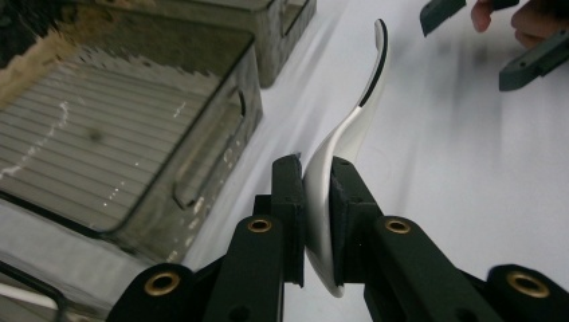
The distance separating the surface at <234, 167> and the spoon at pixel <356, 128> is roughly 4.9 inches.
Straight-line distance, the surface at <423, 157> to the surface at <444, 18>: 4.7 inches.
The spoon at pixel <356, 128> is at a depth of 4.8 inches.
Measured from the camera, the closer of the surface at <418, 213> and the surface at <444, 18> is the surface at <418, 213>.
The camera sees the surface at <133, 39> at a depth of 9.9 inches.
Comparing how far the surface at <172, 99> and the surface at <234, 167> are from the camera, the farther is the surface at <172, 99>.
